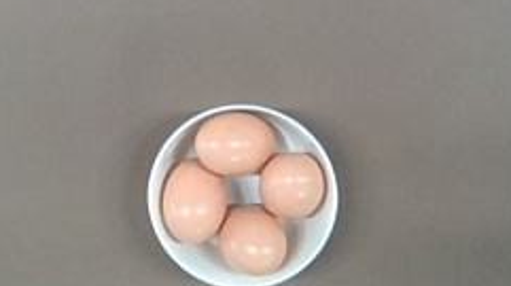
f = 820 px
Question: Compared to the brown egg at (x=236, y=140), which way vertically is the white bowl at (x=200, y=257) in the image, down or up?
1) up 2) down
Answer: 2) down

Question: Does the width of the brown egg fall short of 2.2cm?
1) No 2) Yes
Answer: 1) No

